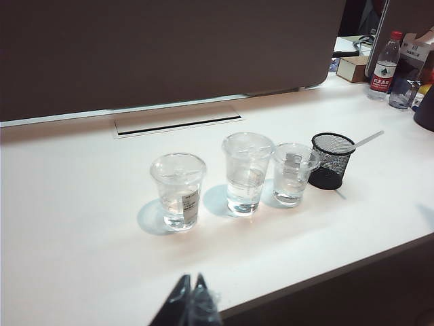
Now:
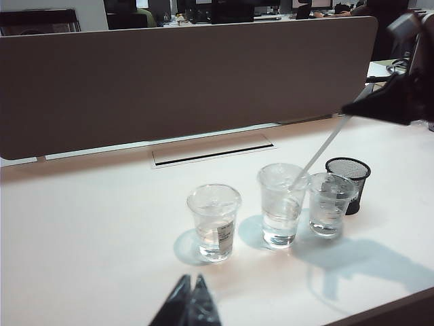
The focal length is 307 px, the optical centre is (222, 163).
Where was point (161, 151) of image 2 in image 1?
[123, 120]
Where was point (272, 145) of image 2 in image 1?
[239, 116]
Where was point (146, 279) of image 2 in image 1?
[108, 249]
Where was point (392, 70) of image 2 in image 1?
[358, 46]
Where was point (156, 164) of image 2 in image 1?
[118, 133]
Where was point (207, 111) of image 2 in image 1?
[173, 79]
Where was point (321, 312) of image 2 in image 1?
[281, 275]
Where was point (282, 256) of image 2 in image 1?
[245, 223]
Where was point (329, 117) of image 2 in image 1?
[296, 90]
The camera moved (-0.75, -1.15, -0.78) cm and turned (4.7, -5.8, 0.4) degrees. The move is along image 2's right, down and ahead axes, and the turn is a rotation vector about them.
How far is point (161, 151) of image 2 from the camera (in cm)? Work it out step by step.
In image 1: (123, 120)
Lens distortion: small
Corrected for the turn = (123, 120) rotated by (-4.7, 5.8, -0.4) degrees = (157, 147)
Parallax in x = 157 - 161 = -4 px, too small to triangulate
Estimated depth ≈ 96.7 cm
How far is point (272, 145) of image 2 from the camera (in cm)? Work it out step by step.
In image 1: (239, 116)
Lens distortion: small
Corrected for the turn = (239, 116) rotated by (-4.7, 5.8, -0.4) degrees = (270, 141)
Parallax in y = 141 - 145 = -4 px, too small to triangulate
Estimated depth ≈ 99.1 cm
